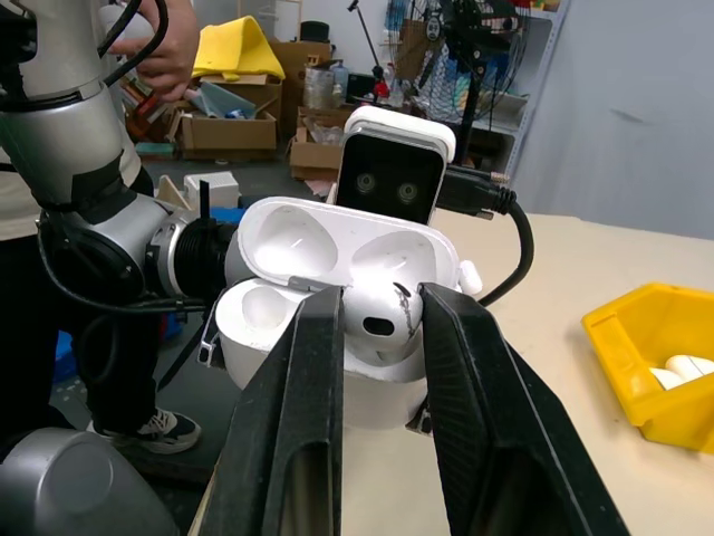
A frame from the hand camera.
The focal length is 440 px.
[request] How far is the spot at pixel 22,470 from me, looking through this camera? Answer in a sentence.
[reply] The distance between the lens and the spot at pixel 22,470 is 0.301 metres.
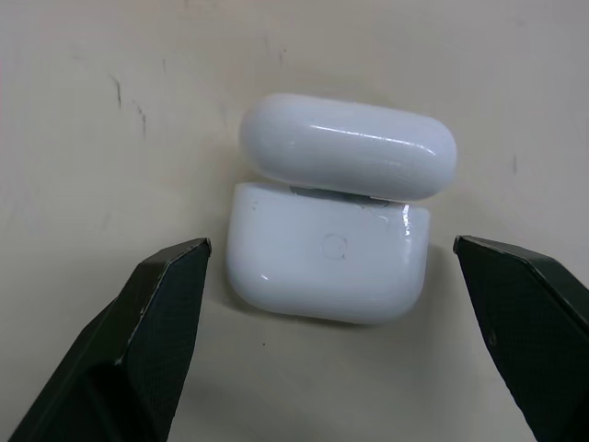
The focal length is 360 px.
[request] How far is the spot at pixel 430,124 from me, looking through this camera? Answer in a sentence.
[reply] The distance between the lens and the spot at pixel 430,124 is 0.085 metres.
